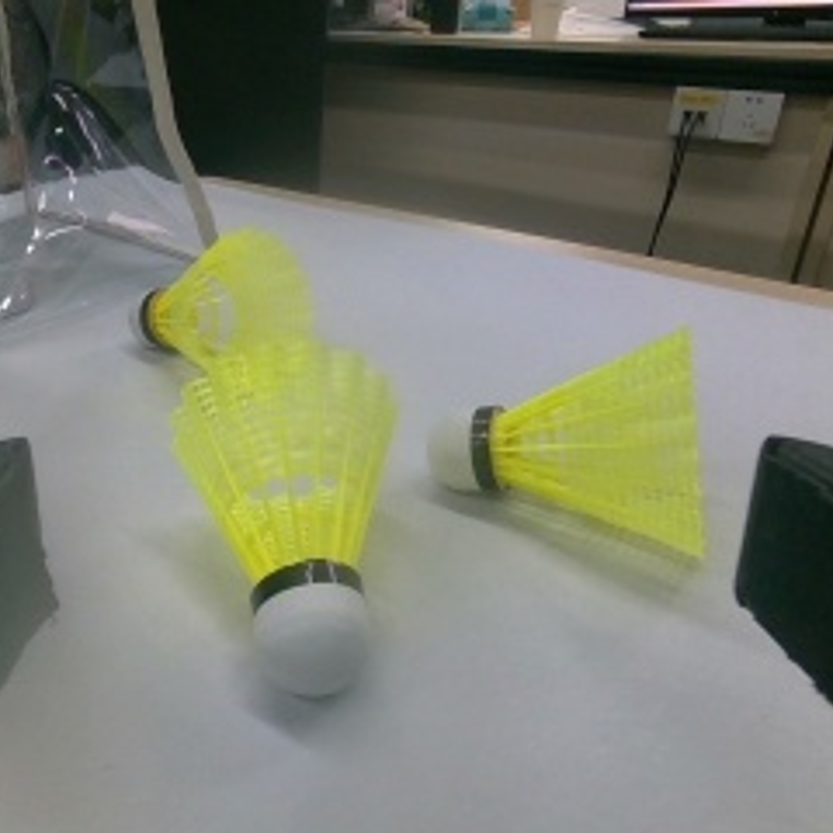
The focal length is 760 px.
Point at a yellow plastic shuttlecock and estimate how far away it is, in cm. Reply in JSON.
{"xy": [282, 418], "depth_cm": 19.0}
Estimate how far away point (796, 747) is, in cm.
15.9
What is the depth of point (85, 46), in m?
0.36
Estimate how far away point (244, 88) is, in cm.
121.2
